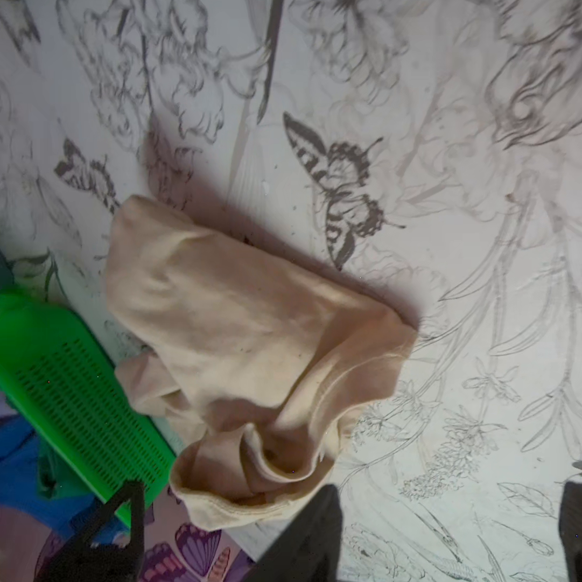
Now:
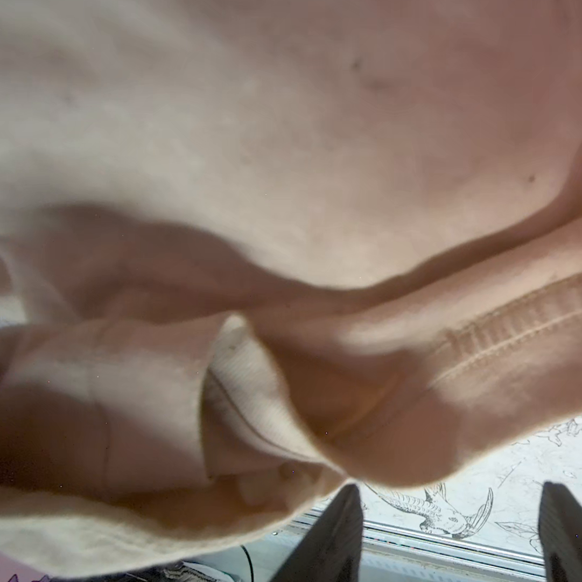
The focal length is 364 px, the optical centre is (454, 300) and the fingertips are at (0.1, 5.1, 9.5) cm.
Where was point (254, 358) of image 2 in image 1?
[256, 438]
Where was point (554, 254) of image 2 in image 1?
[315, 375]
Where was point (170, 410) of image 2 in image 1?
[233, 459]
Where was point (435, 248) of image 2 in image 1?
[290, 384]
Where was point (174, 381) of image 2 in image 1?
[232, 448]
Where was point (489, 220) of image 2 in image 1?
[297, 370]
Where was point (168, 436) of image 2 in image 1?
[234, 470]
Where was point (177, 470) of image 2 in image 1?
[239, 485]
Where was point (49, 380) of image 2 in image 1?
[205, 454]
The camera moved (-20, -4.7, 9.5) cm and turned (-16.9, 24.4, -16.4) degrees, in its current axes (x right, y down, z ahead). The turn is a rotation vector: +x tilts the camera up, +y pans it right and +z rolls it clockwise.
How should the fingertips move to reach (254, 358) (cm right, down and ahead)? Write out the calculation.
Match in image 1: (256, 438)
Lens distortion: small
Corrected for the turn = (256, 438) rotated by (16.9, -24.4, 16.4) degrees = (-37, 247)
Parallax in x = -37 - 254 = -291 px
Pixels from centre = -37 - 454 = -491 px
Depth = (focal length * move right - pixels from centre * move ahead) / parallax = (364 * (-20) - (-491) * 9.5) / (-291) = (-7280 - (-4664.5)) / (-291) = -2615.5 / (-291) = 9.0 cm
Right of the camera = (x - centre x) * depth / focal length = (254 - 454) * 9.0 / 364 = -4.9 cm
Down from the camera = (y - centre y) * depth / focal length = (358 - 300) * 9.0 / 364 = 1.4 cm
Offset = (right, down, depth) - fingertips = (-4.9, 1.4, 9.0) - (0.1, 5.1, 9.5) = (-5.0, -3.7, -0.5) cm
Would the fingertips close on that exact spot? no
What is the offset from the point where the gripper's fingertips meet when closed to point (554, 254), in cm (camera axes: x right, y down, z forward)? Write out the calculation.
Match in image 1: (315, 375)
Lens distortion: small
Corrected for the turn = (315, 375) rotated by (16.9, -24.4, 16.4) degrees = (82, 189)
Parallax in x = 82 - 554 = -472 px
Pixels from centre = 82 - 454 = -372 px
Depth = (focal length * move right - pixels from centre * move ahead) / parallax = (364 * (-20) - (-372) * 9.5) / (-472) = (-7280 - (-3534)) / (-472) = -3746 / (-472) = 7.9 cm
Right of the camera = (x - centre x) * depth / focal length = (554 - 454) * 7.9 / 364 = 2.2 cm
Down from the camera = (y - centre y) * depth / focal length = (254 - 300) * 7.9 / 364 = -1.0 cm
Offset = (right, down, depth) - fingertips = (2.2, -1.0, 7.9) - (0.1, 5.1, 9.5) = (2.1, -6.1, -1.6) cm
Would the fingertips close on that exact spot? no
